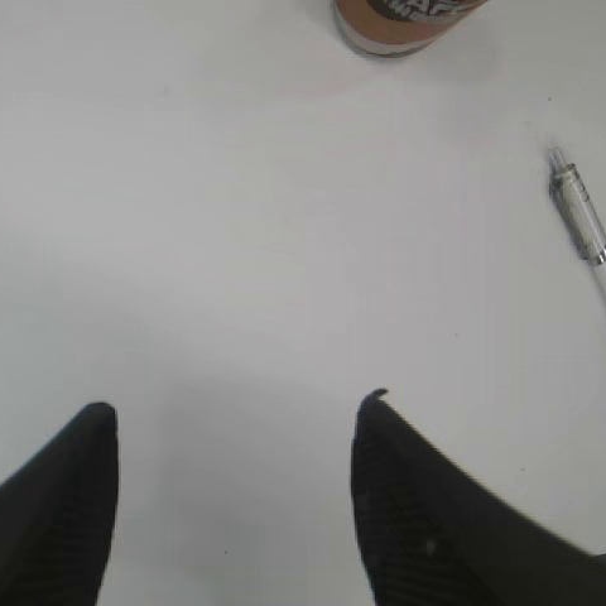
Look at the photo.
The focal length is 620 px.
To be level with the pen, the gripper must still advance 21.3 cm.
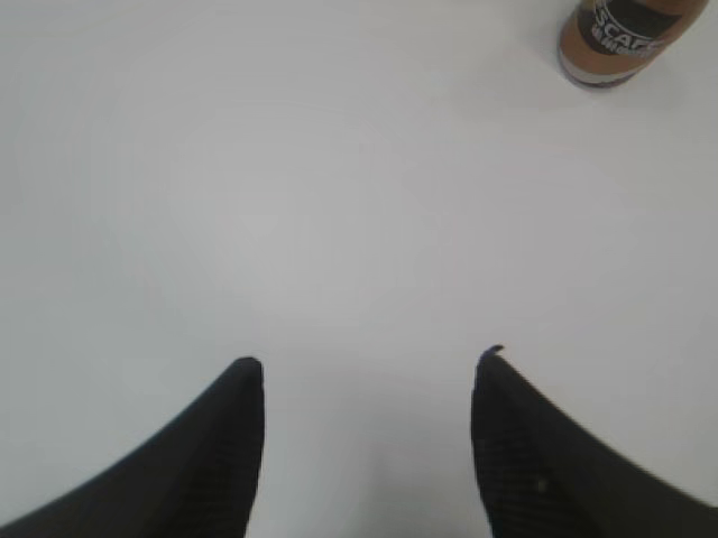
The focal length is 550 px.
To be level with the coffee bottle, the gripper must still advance 23.3 cm.
